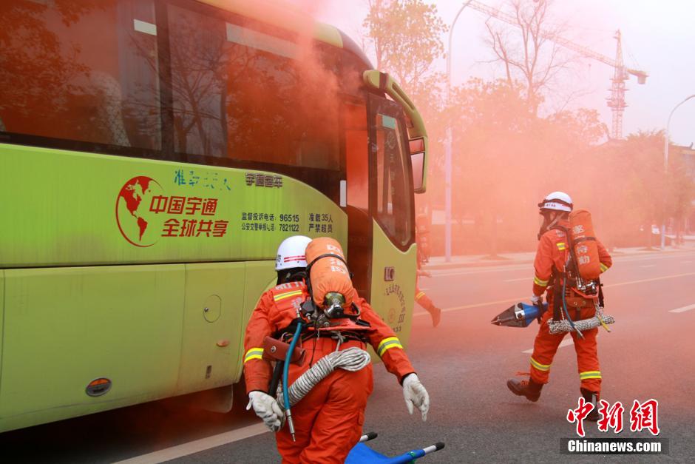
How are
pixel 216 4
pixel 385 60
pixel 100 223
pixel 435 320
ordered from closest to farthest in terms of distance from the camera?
1. pixel 100 223
2. pixel 216 4
3. pixel 435 320
4. pixel 385 60

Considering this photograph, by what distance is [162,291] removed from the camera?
4141 mm

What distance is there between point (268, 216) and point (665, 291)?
13077 mm

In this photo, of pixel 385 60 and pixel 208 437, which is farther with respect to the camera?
pixel 385 60

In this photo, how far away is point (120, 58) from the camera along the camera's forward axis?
4004 millimetres

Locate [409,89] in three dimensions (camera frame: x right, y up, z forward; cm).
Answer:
(188, 433, 1870)

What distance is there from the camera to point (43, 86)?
144 inches

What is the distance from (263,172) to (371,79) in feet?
4.59

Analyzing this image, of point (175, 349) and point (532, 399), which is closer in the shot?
point (175, 349)

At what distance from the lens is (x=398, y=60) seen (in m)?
16.6

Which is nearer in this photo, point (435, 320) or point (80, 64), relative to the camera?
point (80, 64)

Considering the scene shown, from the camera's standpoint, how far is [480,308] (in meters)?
11.1

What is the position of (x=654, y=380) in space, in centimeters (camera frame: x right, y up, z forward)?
(316, -153, 631)

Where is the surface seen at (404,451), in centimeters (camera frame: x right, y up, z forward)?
(40, -151, 425)

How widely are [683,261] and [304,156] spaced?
87.5 feet

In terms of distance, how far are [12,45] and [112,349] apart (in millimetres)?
1916

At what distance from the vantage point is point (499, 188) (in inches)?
942

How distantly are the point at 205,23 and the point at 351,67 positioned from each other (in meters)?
1.44

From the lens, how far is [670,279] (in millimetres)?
17828

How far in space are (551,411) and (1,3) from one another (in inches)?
197

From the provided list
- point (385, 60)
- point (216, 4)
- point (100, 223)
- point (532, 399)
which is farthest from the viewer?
point (385, 60)

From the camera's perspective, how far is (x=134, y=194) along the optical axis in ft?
13.0

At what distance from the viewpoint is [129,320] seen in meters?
3.99
